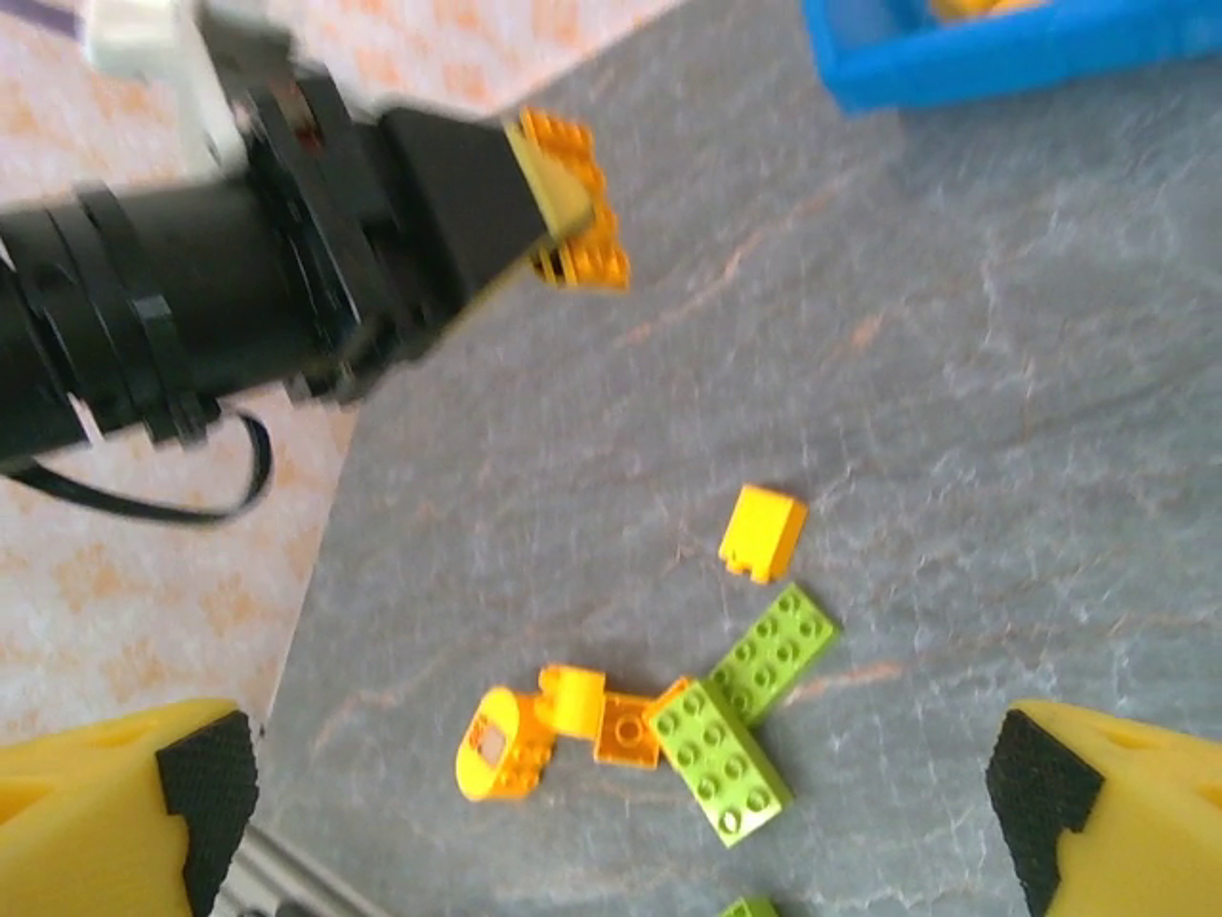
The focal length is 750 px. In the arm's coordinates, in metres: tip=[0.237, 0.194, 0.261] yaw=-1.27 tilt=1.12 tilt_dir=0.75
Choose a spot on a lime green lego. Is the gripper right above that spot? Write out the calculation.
Lime green lego: at (757, 673)
Spot straight below the gripper: (1109, 803)
Error right in the image ≈ -0.126 m
Error up in the image ≈ 0.060 m
Image right, in the arm's axes = (cos(yaw), sin(yaw)) = (cos(-1.27), sin(-1.27)) = (0.296, -0.955)
Image up, in the arm's axes = (-sin(yaw), cos(yaw)) = (0.955, 0.296)
Move = error right × image right + error up × image up = -0.126 × (0.296, -0.955) + 0.060 × (0.955, 0.296) = (0.020, 0.138) m
New position = tip + move = (0.237, 0.194) + (0.020, 0.138) = (0.257, 0.332) m
Length of the move = √(0.020² + 0.138²) = 0.139 m
Lined up (within 0.02 m)? 0.139 ≥ 0.02, so no
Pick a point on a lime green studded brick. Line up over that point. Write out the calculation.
Lime green studded brick: at (707, 744)
Spot straight below the gripper: (1109, 803)
Error right in the image ≈ -0.143 m
Error up in the image ≈ 0.029 m
Image right, in the arm's axes = (cos(yaw), sin(yaw)) = (cos(-1.27), sin(-1.27)) = (0.296, -0.955)
Image up, in the arm's axes = (-sin(yaw), cos(yaw)) = (0.955, 0.296)
Move = error right × image right + error up × image up = -0.143 × (0.296, -0.955) + 0.029 × (0.955, 0.296) = (-0.015, 0.145) m
New position = tip + move = (0.237, 0.194) + (-0.015, 0.145) = (0.222, 0.339) m
Length of the move = √((-0.015)² + 0.145²) = 0.146 m
Already lined up (within 0.02 m)? 0.146 ≥ 0.02, so no
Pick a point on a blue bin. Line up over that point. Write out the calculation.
Blue bin: at (884, 52)
Spot straight below the gripper: (1109, 803)
Error right in the image ≈ 0.010 m (measured parallel to the ground, though from here the point appears left of the landing spot)
Error up in the image ≈ 0.329 m
Image right, in the arm's axes = (cos(yaw), sin(yaw)) = (cos(-1.27), sin(-1.27)) = (0.296, -0.955)
Image up, in the arm's axes = (-sin(yaw), cos(yaw)) = (0.955, 0.296)
Move = error right × image right + error up × image up = 0.010 × (0.296, -0.955) + 0.329 × (0.955, 0.296) = (0.317, 0.088) m
New position = tip + move = (0.237, 0.194) + (0.317, 0.088) = (0.554, 0.282) m
Length of the move = √(0.317² + 0.088²) = 0.329 m
Already lined up (within 0.02 m)? 0.329 ≥ 0.02, so no
